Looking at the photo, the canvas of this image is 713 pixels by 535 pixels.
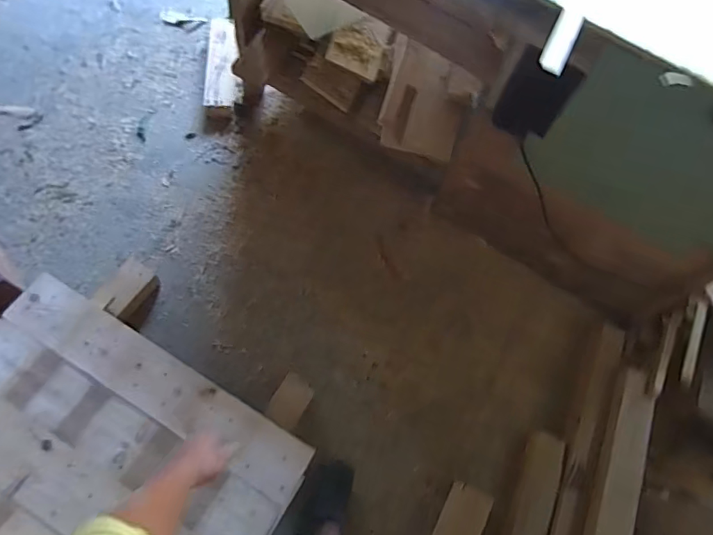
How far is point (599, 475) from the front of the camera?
1.316m

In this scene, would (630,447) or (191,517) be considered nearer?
(191,517)

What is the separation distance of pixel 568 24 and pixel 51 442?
1.402 meters

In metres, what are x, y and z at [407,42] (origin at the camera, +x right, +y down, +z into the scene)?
(0.147, -0.642, 1.393)

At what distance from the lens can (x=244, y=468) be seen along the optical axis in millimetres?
1231

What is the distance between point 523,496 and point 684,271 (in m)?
0.714

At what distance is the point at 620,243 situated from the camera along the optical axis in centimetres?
133.5

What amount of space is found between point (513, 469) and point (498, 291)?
1.582ft

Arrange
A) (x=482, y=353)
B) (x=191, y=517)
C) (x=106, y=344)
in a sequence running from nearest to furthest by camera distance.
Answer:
(x=191, y=517) < (x=106, y=344) < (x=482, y=353)

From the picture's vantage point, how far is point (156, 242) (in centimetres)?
152.1

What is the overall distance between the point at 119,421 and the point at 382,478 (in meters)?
0.678

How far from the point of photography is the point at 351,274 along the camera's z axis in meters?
1.574

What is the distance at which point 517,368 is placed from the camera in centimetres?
146.6

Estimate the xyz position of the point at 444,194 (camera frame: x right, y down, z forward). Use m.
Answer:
(0.257, -0.217, 1.451)

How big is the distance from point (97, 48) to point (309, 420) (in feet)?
5.025

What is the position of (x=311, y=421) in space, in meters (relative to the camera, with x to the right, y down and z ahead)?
(-0.120, 0.410, 1.392)

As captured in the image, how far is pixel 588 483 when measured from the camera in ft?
4.321

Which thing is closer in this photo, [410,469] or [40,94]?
[410,469]

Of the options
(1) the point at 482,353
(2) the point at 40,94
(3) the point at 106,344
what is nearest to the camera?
(3) the point at 106,344

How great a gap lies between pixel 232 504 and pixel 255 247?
2.339ft

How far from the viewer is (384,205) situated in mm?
1642

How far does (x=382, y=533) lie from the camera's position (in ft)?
4.386

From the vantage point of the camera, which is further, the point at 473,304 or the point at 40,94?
the point at 40,94
